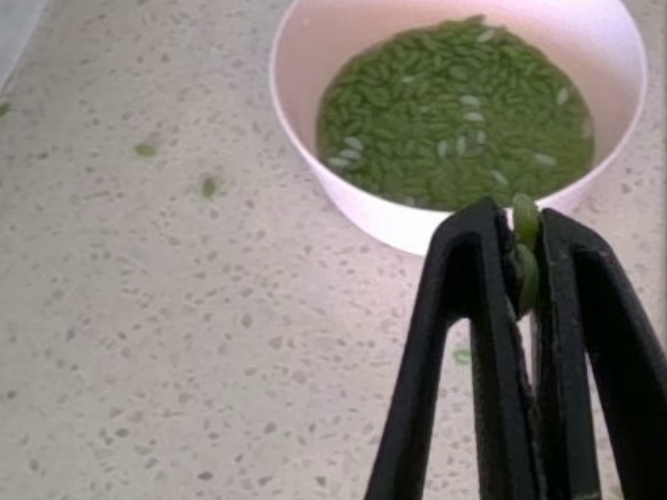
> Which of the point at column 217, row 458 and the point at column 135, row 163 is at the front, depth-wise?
the point at column 217, row 458
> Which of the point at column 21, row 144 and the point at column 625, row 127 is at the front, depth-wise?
the point at column 625, row 127
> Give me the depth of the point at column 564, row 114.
37.2 cm
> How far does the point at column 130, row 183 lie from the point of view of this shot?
39.1 cm
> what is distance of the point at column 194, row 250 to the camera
37.2 cm
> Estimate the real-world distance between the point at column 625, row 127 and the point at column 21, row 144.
22.9 cm
